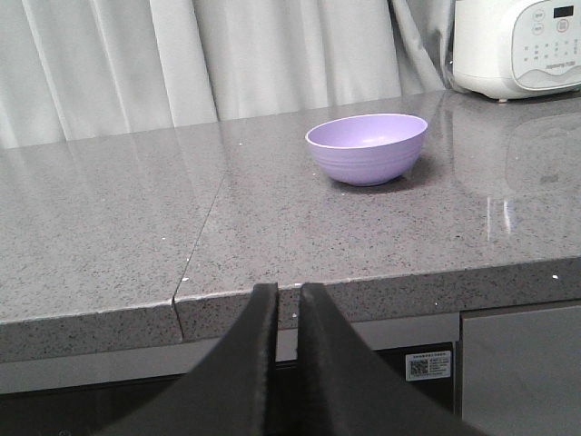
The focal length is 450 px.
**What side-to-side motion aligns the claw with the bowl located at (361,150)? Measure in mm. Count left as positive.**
-76

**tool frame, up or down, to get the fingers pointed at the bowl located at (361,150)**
down

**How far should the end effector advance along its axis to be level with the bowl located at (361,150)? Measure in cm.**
33.4

